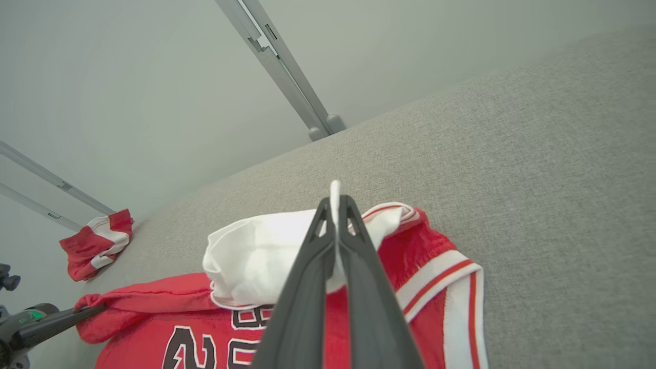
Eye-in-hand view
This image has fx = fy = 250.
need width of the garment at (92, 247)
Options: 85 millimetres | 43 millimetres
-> 85 millimetres
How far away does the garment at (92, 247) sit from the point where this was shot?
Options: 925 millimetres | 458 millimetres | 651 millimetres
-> 458 millimetres
